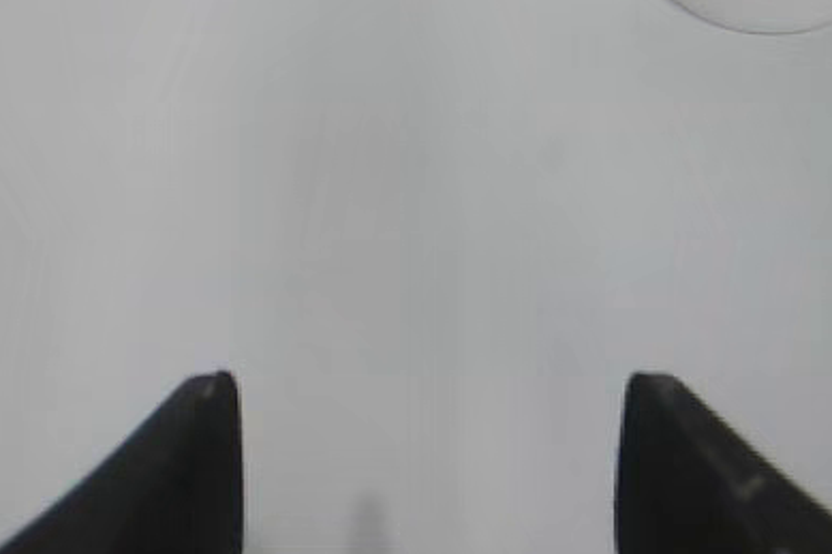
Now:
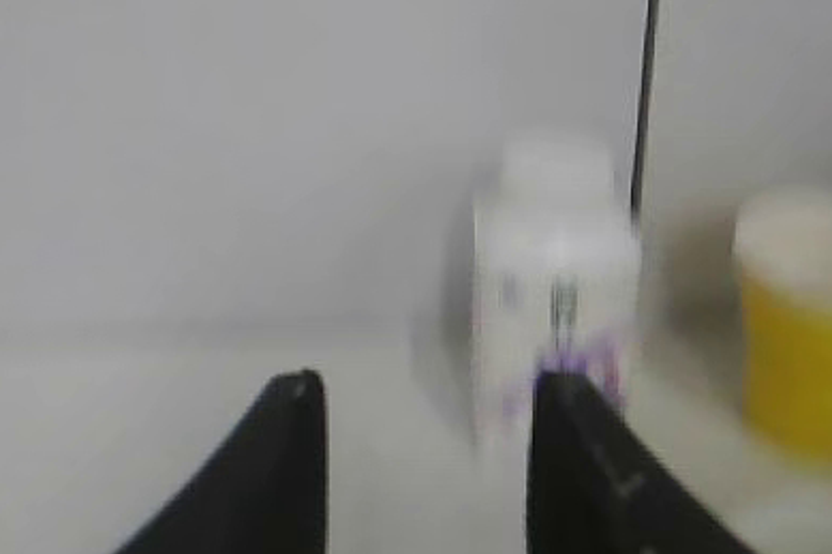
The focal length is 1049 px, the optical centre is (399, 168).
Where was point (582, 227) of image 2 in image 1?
out of view
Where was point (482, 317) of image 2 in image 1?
out of view
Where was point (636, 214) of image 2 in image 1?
out of view
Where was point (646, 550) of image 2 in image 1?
on the gripper
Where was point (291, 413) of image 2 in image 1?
on the gripper
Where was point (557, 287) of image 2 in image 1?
out of view
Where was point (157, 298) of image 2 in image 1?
out of view
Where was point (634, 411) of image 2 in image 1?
out of view
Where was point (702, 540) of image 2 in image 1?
on the gripper
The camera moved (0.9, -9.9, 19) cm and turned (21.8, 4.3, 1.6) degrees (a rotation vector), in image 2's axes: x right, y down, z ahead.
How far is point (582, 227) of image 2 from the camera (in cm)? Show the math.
In image 1: out of view, so can't triangulate
Depth ≈ 36.3 cm
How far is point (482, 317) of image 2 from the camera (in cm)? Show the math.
In image 1: out of view, so can't triangulate
Depth ≈ 37.6 cm
